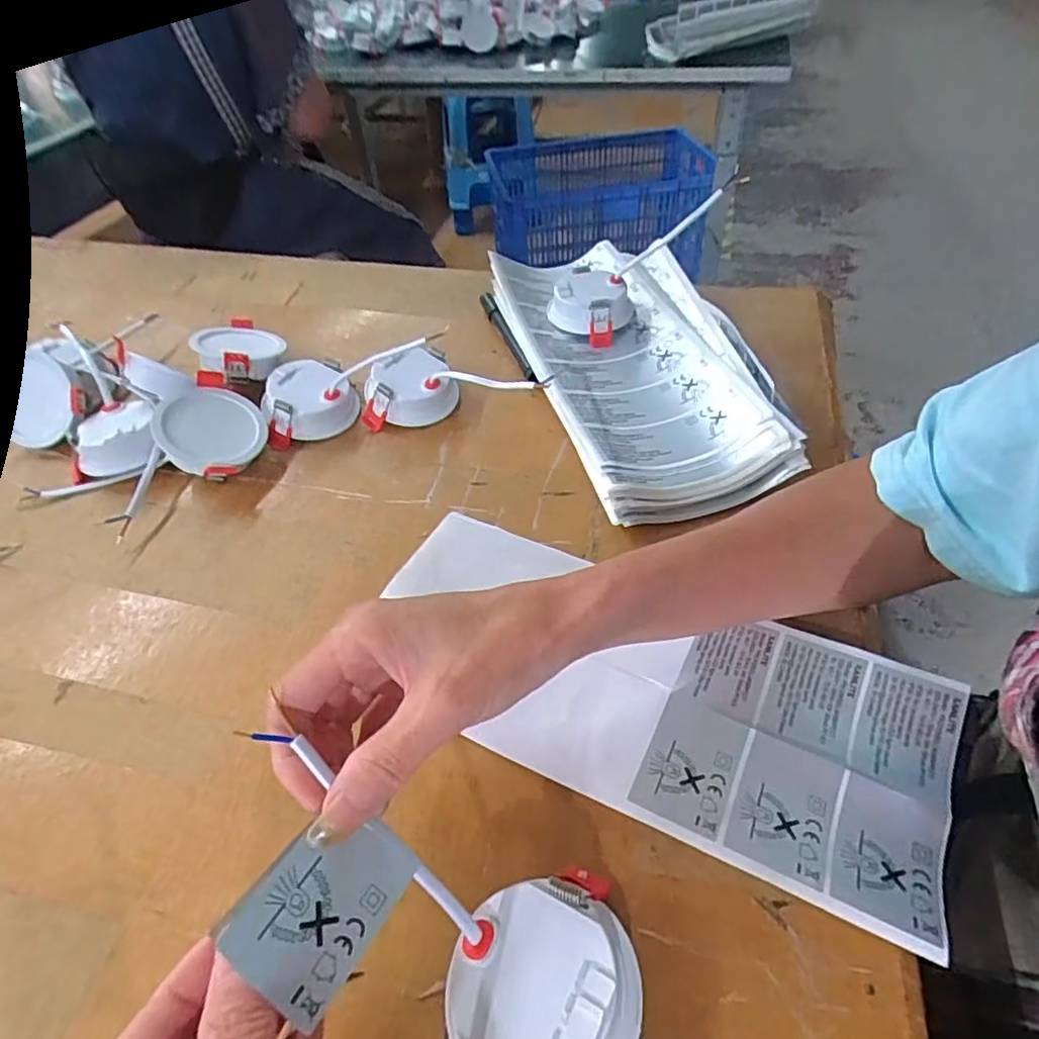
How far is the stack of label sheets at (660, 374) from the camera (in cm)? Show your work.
Opposite edges: (593, 247), (733, 508)
Physical size ≈ 23.5 cm
Size in pixels = √((733 - 593)² + (508 - 247)²) = 296 px
Focal length ≈ 630 px
Depth = focal length × physical size / size in pixels = 630 × 23.5 / 296 = 50.0 cm
